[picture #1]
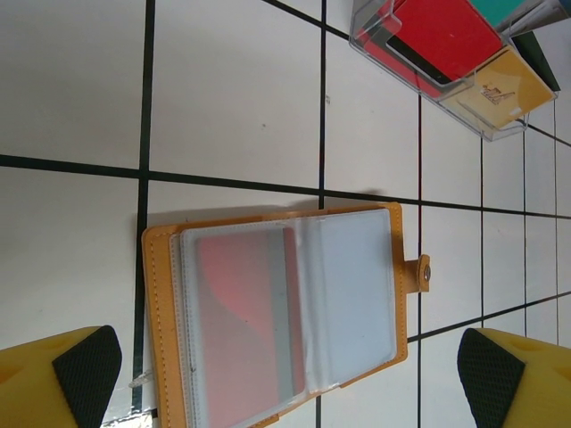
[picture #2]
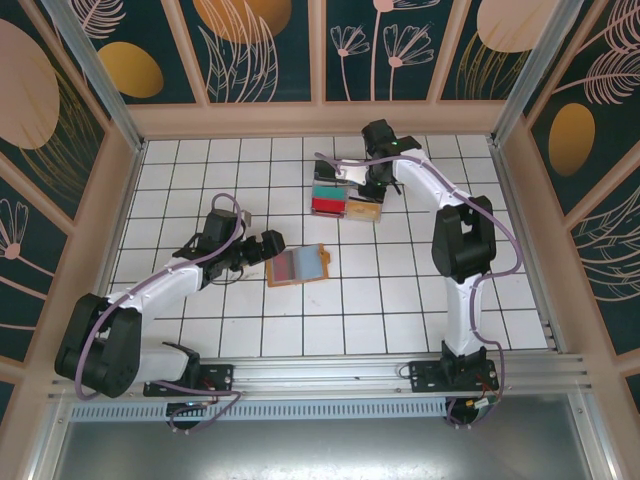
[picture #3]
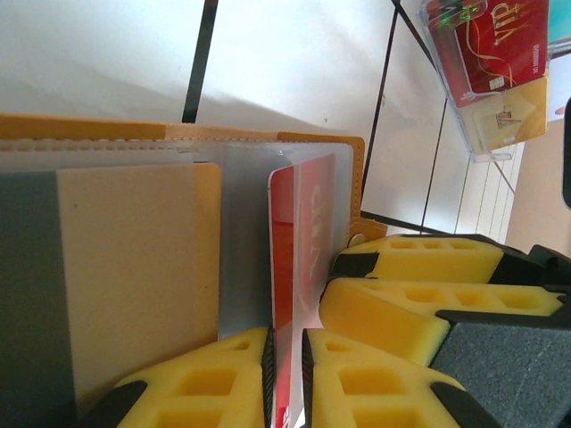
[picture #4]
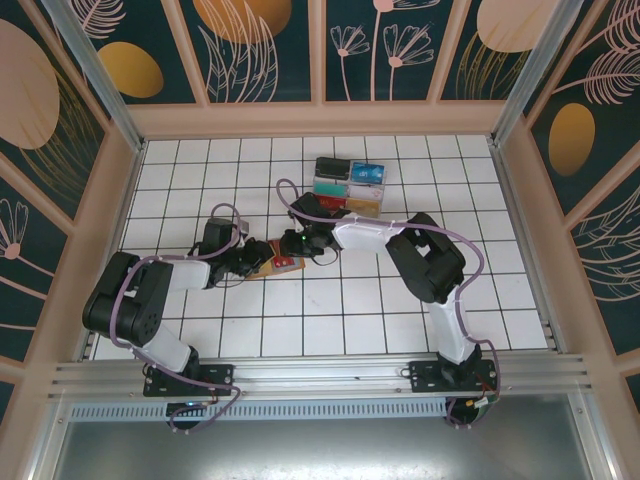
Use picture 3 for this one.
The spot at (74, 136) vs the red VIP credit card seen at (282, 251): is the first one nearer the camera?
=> Yes.
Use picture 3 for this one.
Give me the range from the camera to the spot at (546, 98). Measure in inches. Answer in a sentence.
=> As far as I can tell, the spot at (546, 98) is 9.9 inches from the camera.
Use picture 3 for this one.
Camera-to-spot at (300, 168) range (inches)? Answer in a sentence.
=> The spot at (300, 168) has a depth from the camera of 3.5 inches.
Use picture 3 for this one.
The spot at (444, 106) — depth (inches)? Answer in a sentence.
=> In camera coordinates, the spot at (444, 106) has a depth of 9.5 inches.
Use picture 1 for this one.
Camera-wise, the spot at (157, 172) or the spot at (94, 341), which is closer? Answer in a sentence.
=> Between the spot at (157, 172) and the spot at (94, 341), the lens is nearest to the spot at (94, 341).
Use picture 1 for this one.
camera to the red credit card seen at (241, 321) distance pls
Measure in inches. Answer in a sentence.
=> Measured from the camera, the red credit card seen at (241, 321) is 6.3 inches away.
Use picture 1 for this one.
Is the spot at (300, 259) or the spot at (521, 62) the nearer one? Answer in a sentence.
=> Checking the spot at (300, 259) against the spot at (521, 62), the one with less depth is the spot at (300, 259).
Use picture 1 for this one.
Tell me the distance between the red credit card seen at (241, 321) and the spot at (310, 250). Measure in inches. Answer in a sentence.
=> The distance from the red credit card seen at (241, 321) to the spot at (310, 250) is 2.0 inches.
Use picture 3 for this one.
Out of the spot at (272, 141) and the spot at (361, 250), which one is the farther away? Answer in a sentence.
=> Of the pair the spot at (272, 141) and the spot at (361, 250), the one farther out is the spot at (361, 250).
